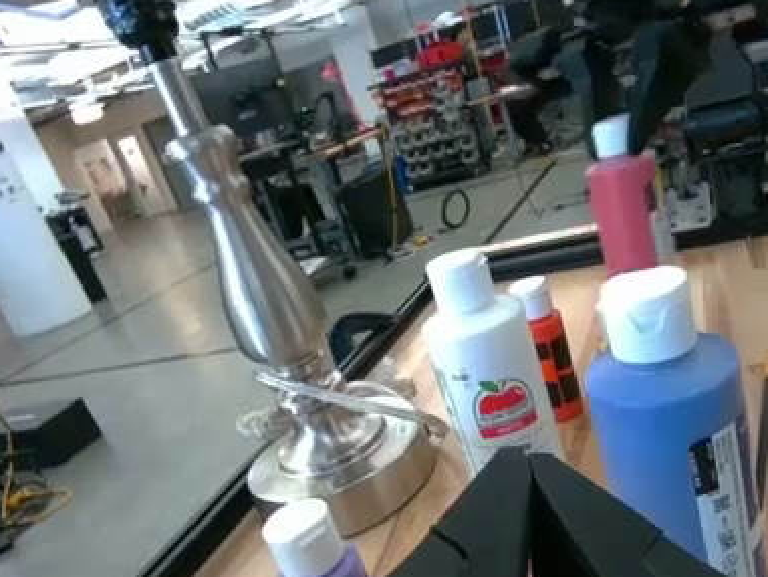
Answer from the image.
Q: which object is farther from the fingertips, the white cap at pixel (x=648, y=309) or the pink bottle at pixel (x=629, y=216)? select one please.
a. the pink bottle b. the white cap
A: a. the pink bottle
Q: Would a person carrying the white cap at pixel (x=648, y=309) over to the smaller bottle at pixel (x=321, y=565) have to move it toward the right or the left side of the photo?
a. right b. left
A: b. left
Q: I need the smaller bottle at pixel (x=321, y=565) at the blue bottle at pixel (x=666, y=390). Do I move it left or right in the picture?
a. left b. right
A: b. right
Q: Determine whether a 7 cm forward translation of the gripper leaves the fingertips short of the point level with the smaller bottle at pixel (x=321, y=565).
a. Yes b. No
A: a. Yes
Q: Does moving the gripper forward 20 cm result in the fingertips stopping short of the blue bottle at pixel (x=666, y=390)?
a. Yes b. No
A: b. No
